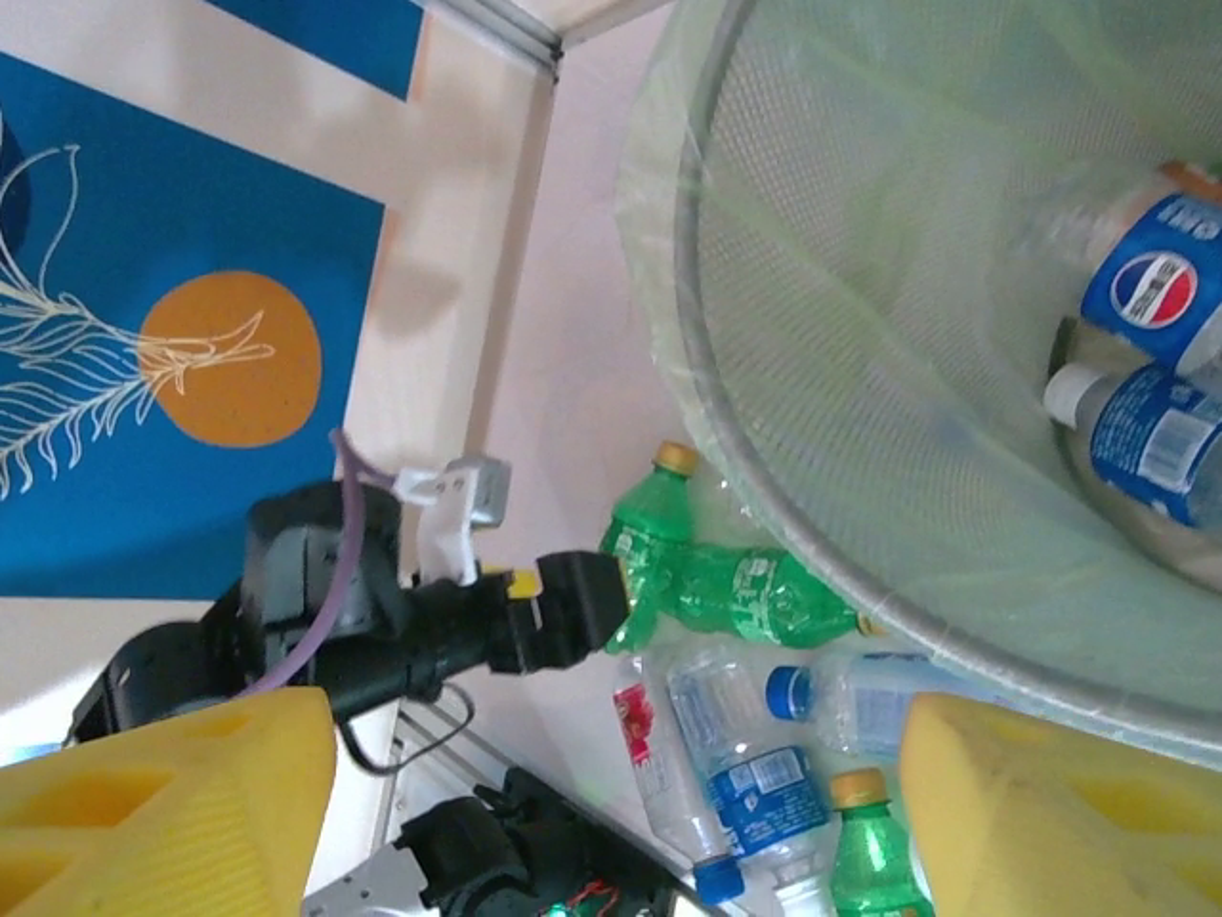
Do you know how wide the blue label at (x=766, y=801) is?
1) 6 cm
2) 10 cm
1)
what is distance of the blue cap at (x=787, y=692) to the camera
1) 92 cm
2) 44 cm
3) 22 cm
2)
